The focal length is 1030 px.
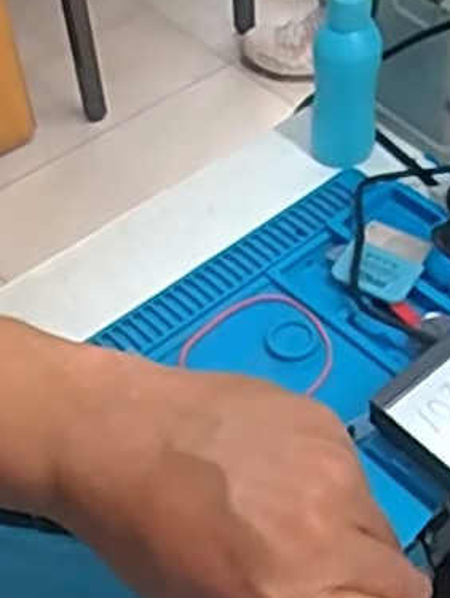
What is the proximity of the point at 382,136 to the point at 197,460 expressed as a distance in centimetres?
31.7

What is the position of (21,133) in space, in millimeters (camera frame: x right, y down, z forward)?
(-339, -273, 1776)

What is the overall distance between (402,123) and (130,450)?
1.057 ft

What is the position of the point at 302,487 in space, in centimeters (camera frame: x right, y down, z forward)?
(2.3, 5.6, 30.4)

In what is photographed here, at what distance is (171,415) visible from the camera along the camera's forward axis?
330 millimetres

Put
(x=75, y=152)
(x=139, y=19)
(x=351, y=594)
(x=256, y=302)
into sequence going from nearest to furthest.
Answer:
1. (x=351, y=594)
2. (x=256, y=302)
3. (x=75, y=152)
4. (x=139, y=19)

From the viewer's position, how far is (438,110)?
1.828 ft

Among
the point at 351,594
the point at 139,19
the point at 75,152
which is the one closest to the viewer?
the point at 351,594

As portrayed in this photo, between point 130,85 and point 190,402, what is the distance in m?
1.690

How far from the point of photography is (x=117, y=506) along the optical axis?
0.319m

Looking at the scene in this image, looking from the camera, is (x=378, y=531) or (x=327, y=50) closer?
(x=378, y=531)

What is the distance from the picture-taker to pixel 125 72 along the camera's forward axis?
6.567 feet

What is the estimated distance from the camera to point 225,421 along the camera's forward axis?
32.8 centimetres

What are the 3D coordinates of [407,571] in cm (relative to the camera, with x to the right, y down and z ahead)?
(6.0, 8.9, 32.5)

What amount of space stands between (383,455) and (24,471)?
6.76 inches

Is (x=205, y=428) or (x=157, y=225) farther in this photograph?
(x=157, y=225)

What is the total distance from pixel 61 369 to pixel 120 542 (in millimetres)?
60

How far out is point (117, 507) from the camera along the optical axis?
31.9 centimetres

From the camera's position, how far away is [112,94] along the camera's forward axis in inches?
77.59

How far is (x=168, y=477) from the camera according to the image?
0.316m

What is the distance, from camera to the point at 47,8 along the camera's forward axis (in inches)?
83.58

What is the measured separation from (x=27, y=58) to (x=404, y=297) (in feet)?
5.682

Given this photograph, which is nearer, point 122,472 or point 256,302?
point 122,472
